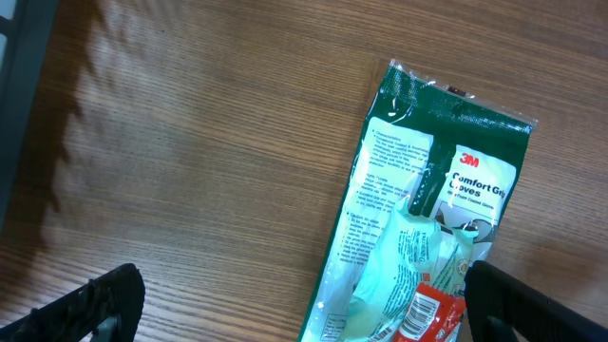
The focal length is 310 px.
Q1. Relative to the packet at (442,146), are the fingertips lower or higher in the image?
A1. Lower

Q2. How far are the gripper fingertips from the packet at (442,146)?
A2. Approximately 19.1 centimeters

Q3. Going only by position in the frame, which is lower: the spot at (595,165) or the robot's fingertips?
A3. The robot's fingertips

